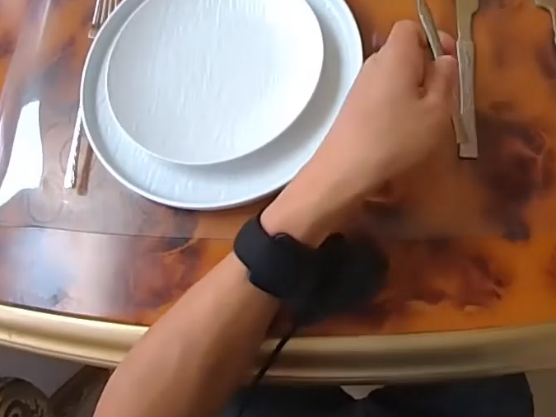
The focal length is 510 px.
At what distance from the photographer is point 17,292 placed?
383mm

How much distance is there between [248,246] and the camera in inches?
10.85

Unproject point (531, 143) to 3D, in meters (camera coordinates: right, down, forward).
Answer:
(0.195, -0.046, 0.354)

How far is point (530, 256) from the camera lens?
33.7 centimetres

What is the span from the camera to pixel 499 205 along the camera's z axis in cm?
34.9

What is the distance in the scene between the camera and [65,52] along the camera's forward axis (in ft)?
1.455

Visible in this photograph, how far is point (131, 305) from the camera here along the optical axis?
374 mm

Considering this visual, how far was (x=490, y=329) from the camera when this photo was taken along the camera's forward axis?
33.4 cm

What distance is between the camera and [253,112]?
36.5cm

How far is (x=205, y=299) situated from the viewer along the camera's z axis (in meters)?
0.286

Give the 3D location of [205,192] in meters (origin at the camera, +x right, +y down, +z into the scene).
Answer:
(-0.052, -0.011, 0.367)

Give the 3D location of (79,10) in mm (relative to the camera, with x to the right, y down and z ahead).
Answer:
(-204, -187, 450)
